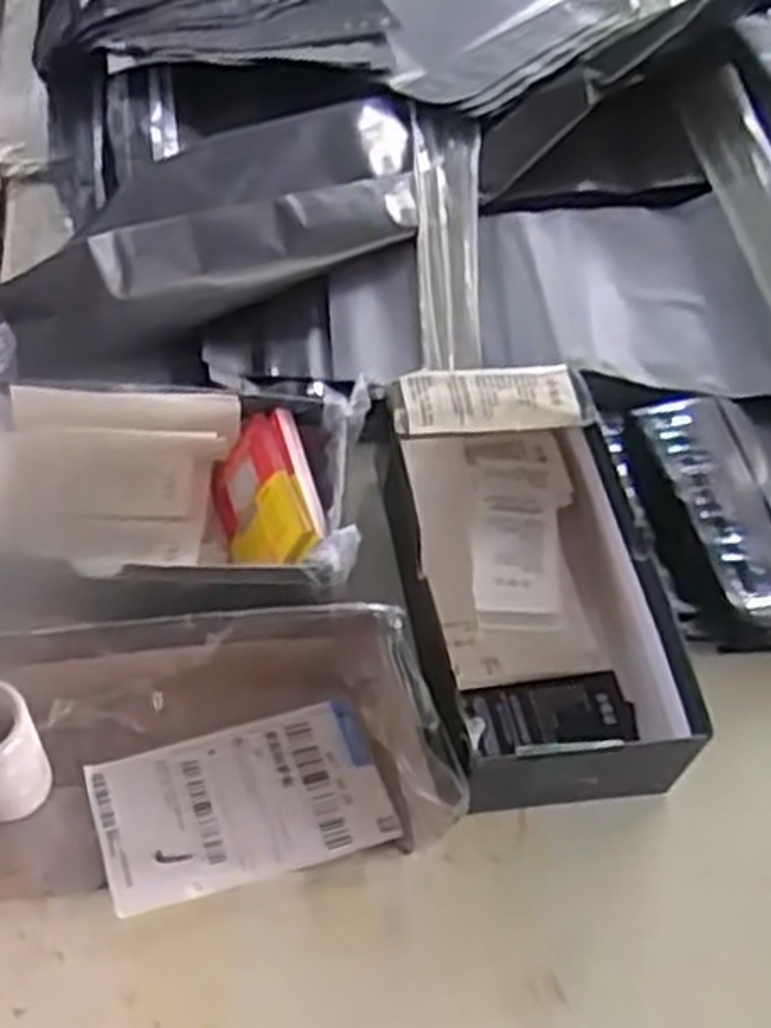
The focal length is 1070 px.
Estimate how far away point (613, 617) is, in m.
0.498
